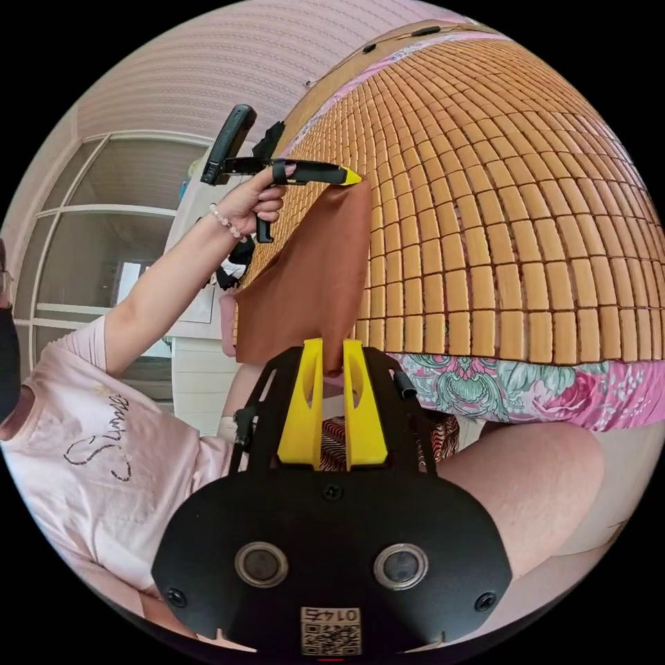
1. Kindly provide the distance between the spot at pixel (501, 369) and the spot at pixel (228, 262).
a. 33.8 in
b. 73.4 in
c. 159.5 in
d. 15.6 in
a.
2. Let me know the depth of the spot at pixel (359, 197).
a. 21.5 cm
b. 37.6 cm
a.
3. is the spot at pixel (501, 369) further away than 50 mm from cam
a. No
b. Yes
b.
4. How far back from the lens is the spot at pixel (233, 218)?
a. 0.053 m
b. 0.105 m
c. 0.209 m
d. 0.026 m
c.
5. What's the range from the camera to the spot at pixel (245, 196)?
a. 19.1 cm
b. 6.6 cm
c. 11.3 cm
a.
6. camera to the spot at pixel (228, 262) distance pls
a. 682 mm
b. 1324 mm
a.
